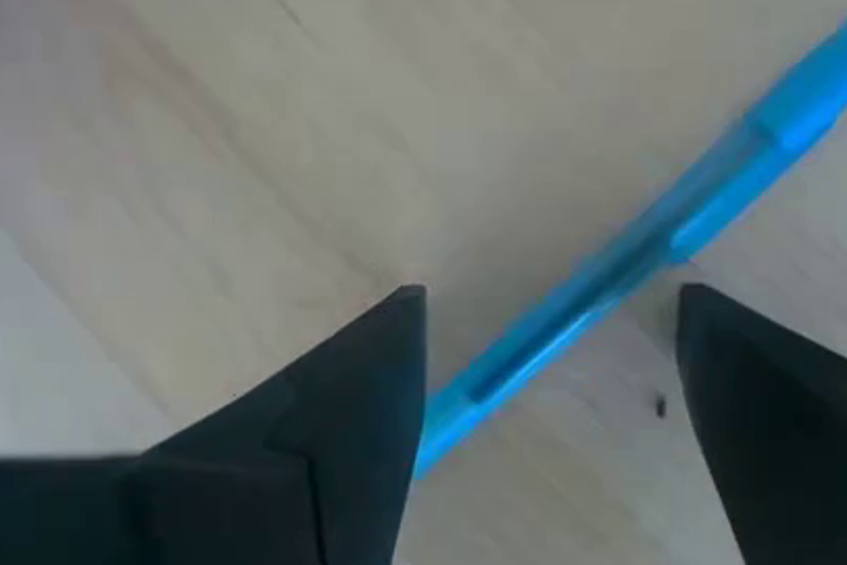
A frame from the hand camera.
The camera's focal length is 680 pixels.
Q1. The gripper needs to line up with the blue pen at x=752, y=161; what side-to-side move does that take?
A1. Right: 2.8 cm.

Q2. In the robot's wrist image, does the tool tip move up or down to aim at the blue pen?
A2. Up.

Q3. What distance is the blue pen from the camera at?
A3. 10.4 cm.

